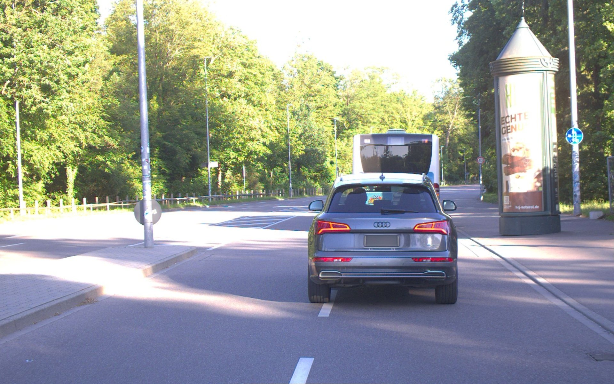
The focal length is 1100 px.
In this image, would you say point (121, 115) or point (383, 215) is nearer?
point (383, 215)

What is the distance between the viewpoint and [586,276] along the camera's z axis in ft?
56.7

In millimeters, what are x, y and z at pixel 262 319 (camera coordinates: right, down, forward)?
(-499, 1518, 12736)

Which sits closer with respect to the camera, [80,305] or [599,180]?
[80,305]

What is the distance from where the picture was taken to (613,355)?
405 inches

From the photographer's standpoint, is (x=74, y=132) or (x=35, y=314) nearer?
(x=35, y=314)

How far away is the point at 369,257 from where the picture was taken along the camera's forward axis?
41.3 feet

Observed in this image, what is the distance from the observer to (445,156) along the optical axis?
31.0 meters

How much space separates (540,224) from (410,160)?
507cm

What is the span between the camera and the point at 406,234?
12.6 meters

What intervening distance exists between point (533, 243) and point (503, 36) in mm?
36025

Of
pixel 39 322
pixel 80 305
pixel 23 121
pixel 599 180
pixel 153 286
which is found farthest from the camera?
pixel 23 121

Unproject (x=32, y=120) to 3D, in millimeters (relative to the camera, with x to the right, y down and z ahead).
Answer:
(-15521, -3806, 62327)

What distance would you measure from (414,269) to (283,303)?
8.25ft

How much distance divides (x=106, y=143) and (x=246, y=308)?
5612 cm

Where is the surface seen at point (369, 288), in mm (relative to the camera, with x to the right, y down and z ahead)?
(738, 1149, 12600)

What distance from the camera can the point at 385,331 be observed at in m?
11.8

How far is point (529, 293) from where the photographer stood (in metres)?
15.5

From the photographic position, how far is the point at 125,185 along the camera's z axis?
76.6 metres

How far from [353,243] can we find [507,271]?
274 inches

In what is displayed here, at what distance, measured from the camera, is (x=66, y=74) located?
52393 millimetres

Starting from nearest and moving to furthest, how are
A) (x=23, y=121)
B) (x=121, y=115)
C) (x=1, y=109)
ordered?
(x=1, y=109) → (x=23, y=121) → (x=121, y=115)

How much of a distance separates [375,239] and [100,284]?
201 inches
